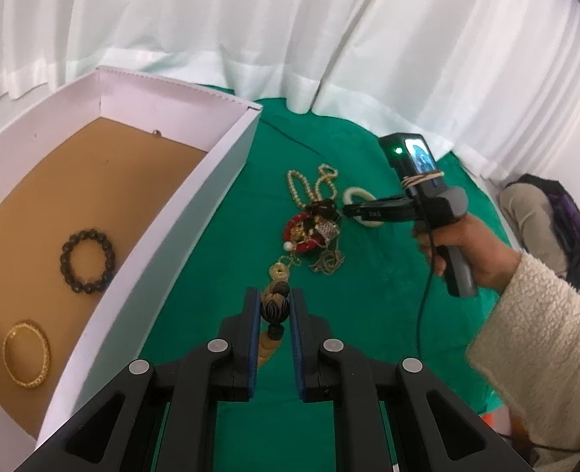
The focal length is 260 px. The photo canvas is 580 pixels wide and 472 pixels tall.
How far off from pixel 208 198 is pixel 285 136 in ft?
0.901

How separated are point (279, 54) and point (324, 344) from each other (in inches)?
22.80

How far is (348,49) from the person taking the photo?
1.445 feet

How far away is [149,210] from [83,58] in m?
0.455

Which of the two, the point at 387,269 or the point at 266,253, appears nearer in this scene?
the point at 266,253

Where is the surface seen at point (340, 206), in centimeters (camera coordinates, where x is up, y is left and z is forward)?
(4.6, -7.9, 39.6)

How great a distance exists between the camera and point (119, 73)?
10.81 inches

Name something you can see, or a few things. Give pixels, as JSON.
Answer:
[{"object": "carved bead string", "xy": [275, 308]}]

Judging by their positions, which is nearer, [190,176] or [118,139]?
[190,176]

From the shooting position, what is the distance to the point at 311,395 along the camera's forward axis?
63 mm

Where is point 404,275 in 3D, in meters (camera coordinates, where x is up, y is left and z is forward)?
(-0.059, -0.170, 0.353)

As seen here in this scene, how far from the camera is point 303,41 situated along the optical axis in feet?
1.402

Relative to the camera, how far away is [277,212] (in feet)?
1.125

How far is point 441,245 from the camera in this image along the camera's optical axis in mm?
264

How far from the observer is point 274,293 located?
0.375ft

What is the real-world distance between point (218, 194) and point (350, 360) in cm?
26.1

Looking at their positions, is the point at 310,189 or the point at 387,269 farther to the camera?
the point at 310,189

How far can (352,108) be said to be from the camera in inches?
22.81
